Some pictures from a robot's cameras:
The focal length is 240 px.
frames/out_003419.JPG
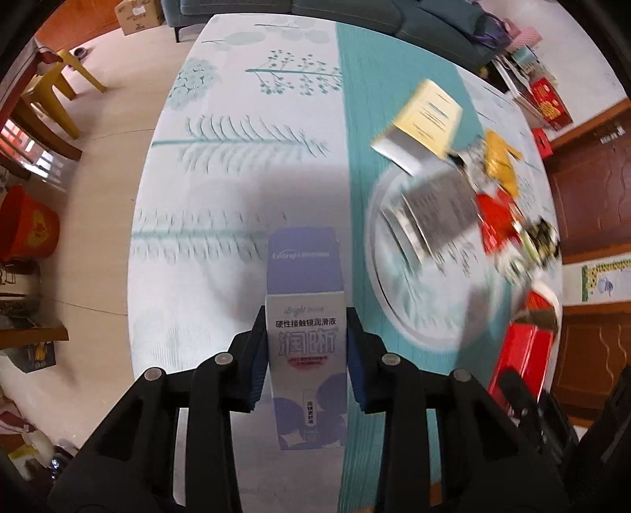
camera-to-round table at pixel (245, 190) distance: 17.4 cm
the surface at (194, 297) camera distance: 15.4 cm
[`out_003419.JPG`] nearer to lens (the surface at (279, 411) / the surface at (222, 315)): The surface at (279, 411)
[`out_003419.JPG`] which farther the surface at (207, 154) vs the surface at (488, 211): The surface at (488, 211)
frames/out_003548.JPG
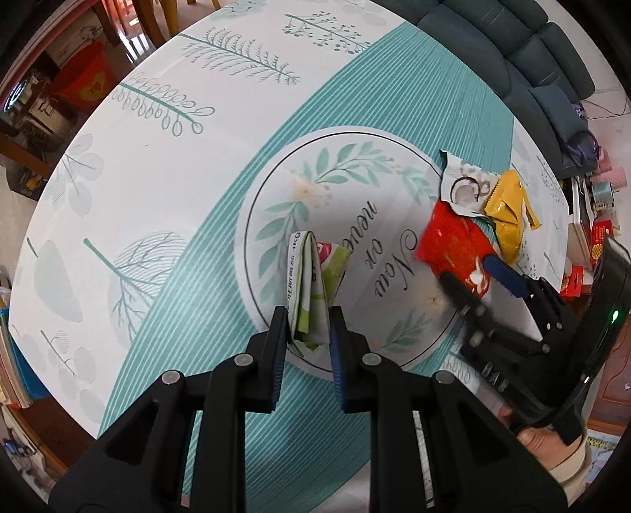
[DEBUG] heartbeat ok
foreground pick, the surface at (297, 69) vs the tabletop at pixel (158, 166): The tabletop at pixel (158, 166)
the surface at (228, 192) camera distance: 15.1 cm
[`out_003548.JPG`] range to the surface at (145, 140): 14.2 cm
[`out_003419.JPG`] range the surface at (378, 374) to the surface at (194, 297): 13.2 cm
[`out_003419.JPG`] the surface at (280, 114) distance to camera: 19.0 cm
